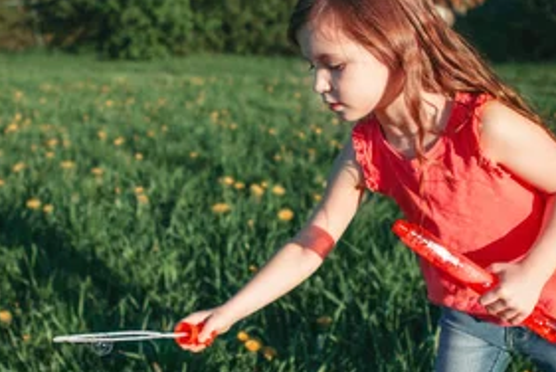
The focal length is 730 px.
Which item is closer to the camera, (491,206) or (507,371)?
(491,206)

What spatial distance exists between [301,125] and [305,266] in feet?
14.6

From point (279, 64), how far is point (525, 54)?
587cm

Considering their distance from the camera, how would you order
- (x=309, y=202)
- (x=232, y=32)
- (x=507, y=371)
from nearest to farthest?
1. (x=507, y=371)
2. (x=309, y=202)
3. (x=232, y=32)

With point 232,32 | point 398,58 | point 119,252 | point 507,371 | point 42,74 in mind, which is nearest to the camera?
point 398,58

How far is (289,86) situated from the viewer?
9.86 m

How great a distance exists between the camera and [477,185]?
1.46 m

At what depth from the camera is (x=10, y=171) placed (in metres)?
4.34

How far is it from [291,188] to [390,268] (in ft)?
4.19

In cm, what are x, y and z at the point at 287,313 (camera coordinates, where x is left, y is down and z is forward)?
(-3, 43, 245)

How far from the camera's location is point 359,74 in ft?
4.53

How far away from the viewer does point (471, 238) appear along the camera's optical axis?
4.99 feet

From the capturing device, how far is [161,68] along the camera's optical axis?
14.4m

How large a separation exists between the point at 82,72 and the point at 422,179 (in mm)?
12760

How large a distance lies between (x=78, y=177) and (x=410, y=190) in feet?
9.49

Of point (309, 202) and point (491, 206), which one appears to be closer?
point (491, 206)

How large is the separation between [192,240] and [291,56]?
14.9 metres

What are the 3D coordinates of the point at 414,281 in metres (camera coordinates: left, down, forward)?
(-0.48, 0.34, 2.55)

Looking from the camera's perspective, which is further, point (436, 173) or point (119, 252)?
point (119, 252)

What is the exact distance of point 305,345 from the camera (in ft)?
7.12

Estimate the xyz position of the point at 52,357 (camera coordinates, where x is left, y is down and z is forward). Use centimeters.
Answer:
(67, 51, 214)

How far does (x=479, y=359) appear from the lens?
59.6 inches

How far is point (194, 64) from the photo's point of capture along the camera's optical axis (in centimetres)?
1499
